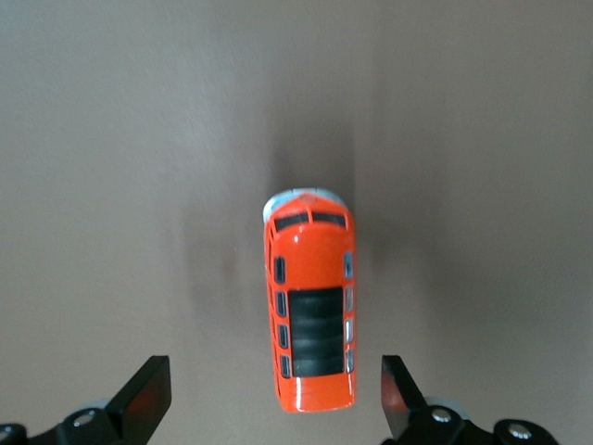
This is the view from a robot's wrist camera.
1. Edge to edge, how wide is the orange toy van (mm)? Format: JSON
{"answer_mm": 45}
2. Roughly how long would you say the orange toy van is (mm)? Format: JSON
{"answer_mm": 118}
